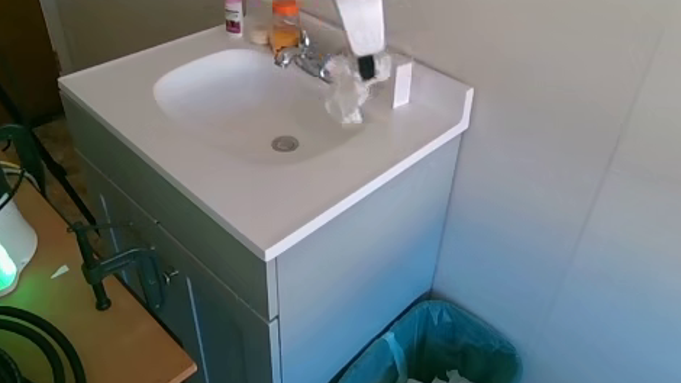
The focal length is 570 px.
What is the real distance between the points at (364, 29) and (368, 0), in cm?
3.2
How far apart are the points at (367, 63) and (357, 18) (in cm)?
14.6
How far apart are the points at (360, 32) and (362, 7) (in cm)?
2.8
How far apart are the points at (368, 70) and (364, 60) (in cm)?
2.0
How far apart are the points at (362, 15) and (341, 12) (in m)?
0.024
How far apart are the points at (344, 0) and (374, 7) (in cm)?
3.4
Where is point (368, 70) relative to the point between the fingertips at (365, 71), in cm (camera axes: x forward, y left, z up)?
-1.2, -0.3, 0.0
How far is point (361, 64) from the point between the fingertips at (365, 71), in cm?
2.4
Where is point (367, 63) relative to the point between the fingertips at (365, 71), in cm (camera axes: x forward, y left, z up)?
-2.2, -0.1, 0.9
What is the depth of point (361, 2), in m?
0.604
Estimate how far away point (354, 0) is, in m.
0.603
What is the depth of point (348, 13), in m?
0.609
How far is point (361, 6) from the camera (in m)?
0.606
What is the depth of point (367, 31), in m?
0.621
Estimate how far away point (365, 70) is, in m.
0.764
